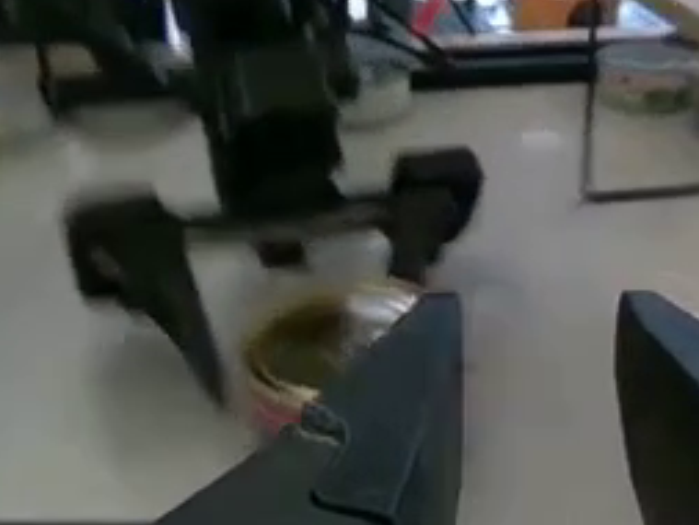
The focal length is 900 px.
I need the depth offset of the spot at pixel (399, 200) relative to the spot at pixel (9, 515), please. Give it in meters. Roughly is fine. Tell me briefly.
By about 0.06 metres.
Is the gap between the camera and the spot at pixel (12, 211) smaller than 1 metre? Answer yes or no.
yes
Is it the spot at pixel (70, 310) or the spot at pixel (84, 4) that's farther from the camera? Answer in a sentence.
The spot at pixel (84, 4) is the farther one.
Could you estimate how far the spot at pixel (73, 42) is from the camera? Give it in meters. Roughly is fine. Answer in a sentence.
I'd say 0.76 metres.
